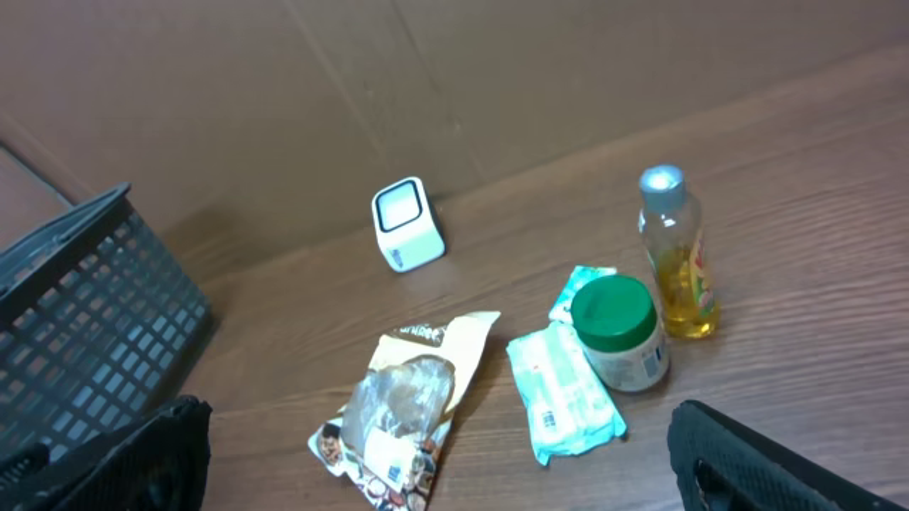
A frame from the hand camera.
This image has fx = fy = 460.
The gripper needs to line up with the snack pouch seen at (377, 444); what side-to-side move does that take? Left: 6.9 centimeters.
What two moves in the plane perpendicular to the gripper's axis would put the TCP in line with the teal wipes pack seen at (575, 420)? Right: 10.4 centimeters; down: 21.6 centimeters.
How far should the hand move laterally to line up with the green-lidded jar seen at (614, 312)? Right: 13.0 centimeters.
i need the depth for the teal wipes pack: Approx. 38.4 centimeters.
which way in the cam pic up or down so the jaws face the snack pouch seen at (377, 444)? Down.
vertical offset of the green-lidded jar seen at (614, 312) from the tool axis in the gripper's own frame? Down: 12.5 centimeters.
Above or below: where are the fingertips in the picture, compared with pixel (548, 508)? Above.
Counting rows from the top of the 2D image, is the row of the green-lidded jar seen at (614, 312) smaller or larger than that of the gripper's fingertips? Smaller.
